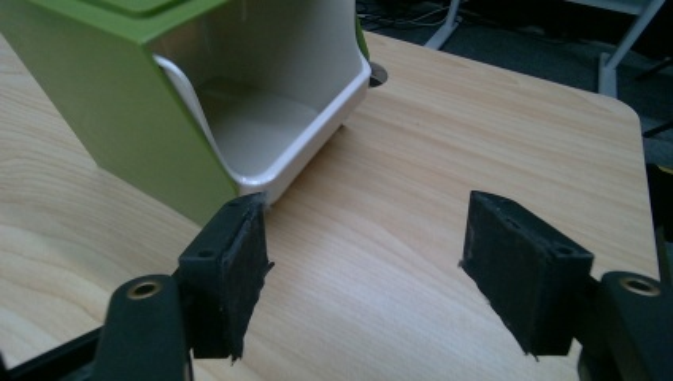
what is distance of the green bin near <119, 96> to the camera
A: 9 centimetres
B: 48 centimetres
C: 16 centimetres
D: 27 centimetres
C: 16 centimetres
what is distance of the spot at pixel <396, 207> to the camera
A: 24 centimetres
B: 51 centimetres
C: 11 centimetres
A: 24 centimetres
what is distance of the spot at pixel <316, 19> to the camera
A: 16 centimetres
B: 7 centimetres
C: 11 centimetres
D: 23 centimetres
D: 23 centimetres
what is distance of the spot at pixel <654, 137> to the camera
A: 72 centimetres
B: 129 centimetres
B: 129 centimetres
what is distance of the spot at pixel <637, 119> to the camera
A: 19 centimetres
B: 32 centimetres
B: 32 centimetres
what is distance of the spot at pixel <664, 140> to the camera
A: 86 centimetres
B: 128 centimetres
B: 128 centimetres
The spot at pixel <59, 64>: more than 39 centimetres from the lens or not?
A: No
B: Yes
A: No
